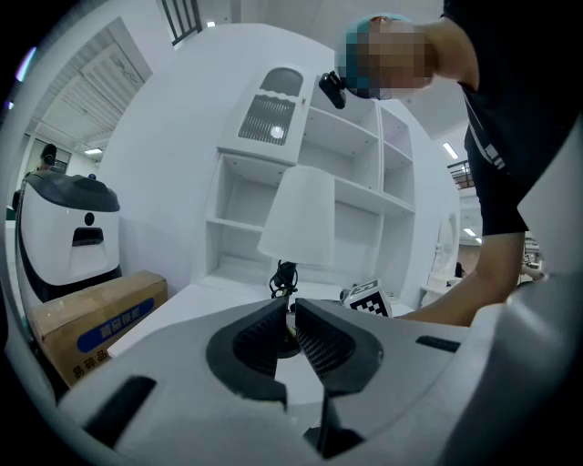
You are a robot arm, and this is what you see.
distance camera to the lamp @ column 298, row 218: 21.9 cm
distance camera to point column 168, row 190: 60.1 cm
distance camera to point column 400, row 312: 48.4 cm
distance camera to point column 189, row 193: 62.7 cm
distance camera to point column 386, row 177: 82.1 cm
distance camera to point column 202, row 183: 63.9 cm
